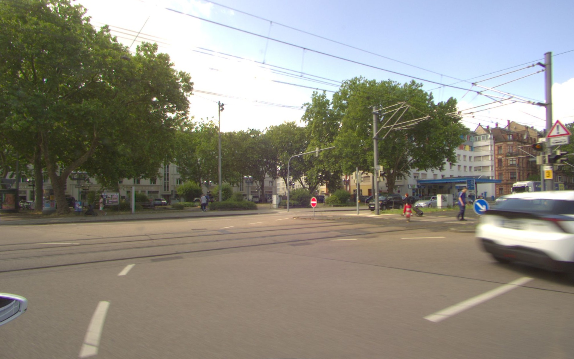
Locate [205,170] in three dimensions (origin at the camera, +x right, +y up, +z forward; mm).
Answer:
(-15267, 2533, 55052)

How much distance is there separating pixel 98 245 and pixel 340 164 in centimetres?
4458

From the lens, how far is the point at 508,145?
259 feet

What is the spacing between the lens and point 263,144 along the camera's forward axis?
6444cm

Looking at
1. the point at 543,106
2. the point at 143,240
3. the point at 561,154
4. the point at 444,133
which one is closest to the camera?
the point at 143,240

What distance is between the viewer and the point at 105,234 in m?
11.1

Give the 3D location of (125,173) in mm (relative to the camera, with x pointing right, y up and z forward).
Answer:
(-19775, 1389, 35776)

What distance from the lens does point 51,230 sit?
13.2m

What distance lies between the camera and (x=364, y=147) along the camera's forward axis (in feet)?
145

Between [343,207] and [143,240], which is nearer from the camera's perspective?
[143,240]

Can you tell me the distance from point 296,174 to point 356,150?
19644mm

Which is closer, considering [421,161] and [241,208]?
[241,208]

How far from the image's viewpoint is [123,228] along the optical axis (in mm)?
13809

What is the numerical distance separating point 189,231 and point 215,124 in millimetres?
55536

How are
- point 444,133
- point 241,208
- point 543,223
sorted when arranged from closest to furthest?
point 543,223, point 241,208, point 444,133

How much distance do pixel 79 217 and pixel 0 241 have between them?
48.5 ft

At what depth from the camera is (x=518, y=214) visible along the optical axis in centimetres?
498

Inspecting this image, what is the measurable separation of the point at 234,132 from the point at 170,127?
1362 inches

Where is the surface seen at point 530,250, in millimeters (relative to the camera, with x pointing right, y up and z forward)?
(3949, -1019, 4759)

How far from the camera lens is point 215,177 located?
188ft

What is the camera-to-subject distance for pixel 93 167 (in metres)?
37.6

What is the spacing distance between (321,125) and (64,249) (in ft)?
164

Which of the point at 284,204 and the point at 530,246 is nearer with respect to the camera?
the point at 530,246
